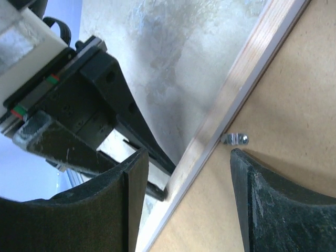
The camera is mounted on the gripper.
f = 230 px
the metal clip @ (235,138) offset from the jaw tips along pointing direction: 0.009 m.
L/R of the metal clip @ (235,138) w.r.t. gripper: Right.
